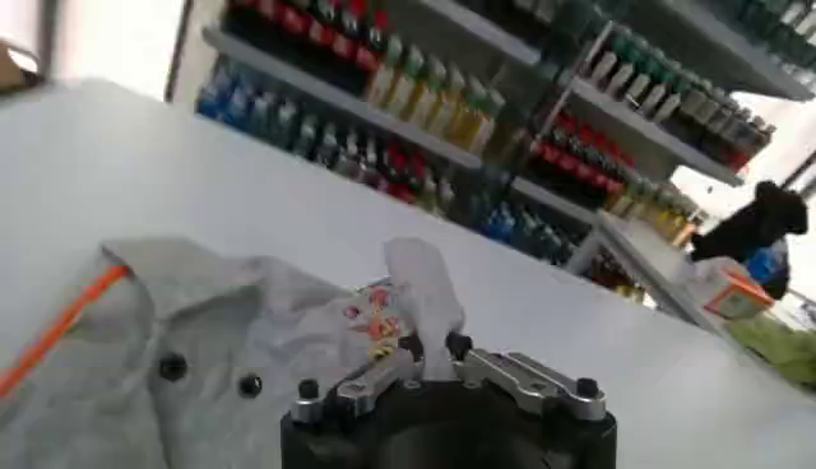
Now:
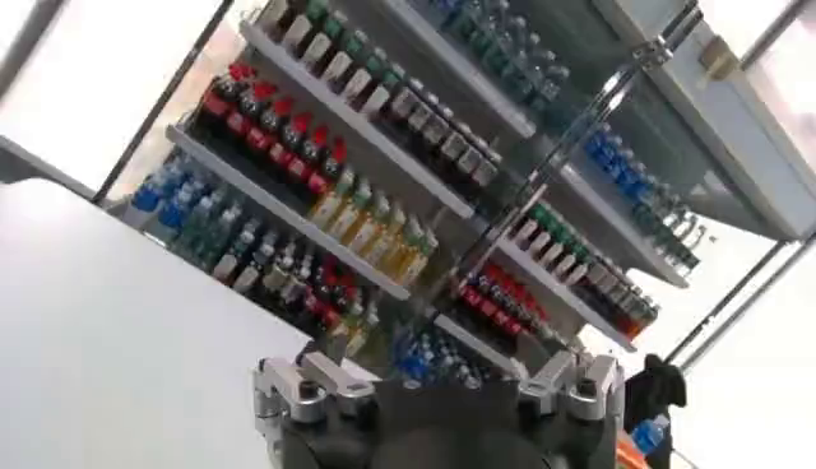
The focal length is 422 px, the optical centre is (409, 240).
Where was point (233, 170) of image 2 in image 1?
[278, 62]
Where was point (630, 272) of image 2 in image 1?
[734, 93]
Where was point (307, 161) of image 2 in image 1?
[350, 35]
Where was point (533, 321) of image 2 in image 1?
[619, 170]
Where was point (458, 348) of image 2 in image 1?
[539, 211]
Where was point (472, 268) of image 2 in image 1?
[544, 123]
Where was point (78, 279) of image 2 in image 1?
[159, 165]
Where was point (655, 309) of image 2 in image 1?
[768, 131]
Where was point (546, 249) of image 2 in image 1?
[629, 84]
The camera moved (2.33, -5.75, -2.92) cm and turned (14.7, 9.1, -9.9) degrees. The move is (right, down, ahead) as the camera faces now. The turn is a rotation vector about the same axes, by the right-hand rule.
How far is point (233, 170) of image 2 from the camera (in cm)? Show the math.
Match in image 1: (278, 62)
Lens distortion: small
Without the rotation = (278, 62) rotated by (-14.7, -9.1, 9.9) degrees = (238, 148)
Disparity in y = 148 − 170 = -22 px
Pixels from centre = 148 − 240 = -92 px
Depth = (focal length × move down − pixels from centre × move ahead) ÷ disparity = (422 × (-5.75) − (-92) × (-2.92)) ÷ (-22) = (-2426.5 − 268.64) ÷ (-22) = -2695.14 ÷ (-22) = 122.5 cm
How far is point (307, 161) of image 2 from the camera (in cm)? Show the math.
Match in image 1: (350, 35)
Lens distortion: small
Without the rotation = (350, 35) rotated by (-14.7, -9.1, 9.9) degrees = (313, 140)
Disparity in y = 140 − 161 = -21 px
Pixels from centre = 140 − 240 = -100 px
Depth = (focal length × move down − pixels from centre × move ahead) ÷ disparity = (422 × (-5.75) − (-100) × (-2.92)) ÷ (-21) = (-2426.5 − 292) ÷ (-21) = -2718.5 ÷ (-21) = 129.5 cm
